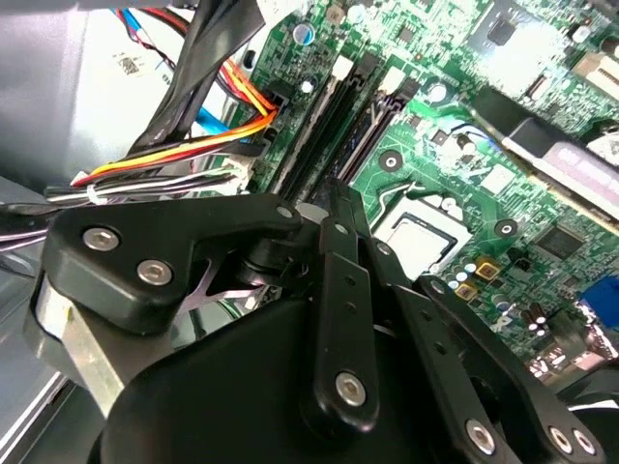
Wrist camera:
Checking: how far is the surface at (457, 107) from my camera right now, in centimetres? 17.6
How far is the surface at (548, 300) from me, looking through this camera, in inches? 9.0
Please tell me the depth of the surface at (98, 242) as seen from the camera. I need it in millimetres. 74
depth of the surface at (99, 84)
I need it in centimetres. 20.8
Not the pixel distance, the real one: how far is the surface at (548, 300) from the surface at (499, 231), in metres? 0.062
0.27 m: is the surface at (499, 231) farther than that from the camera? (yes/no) no
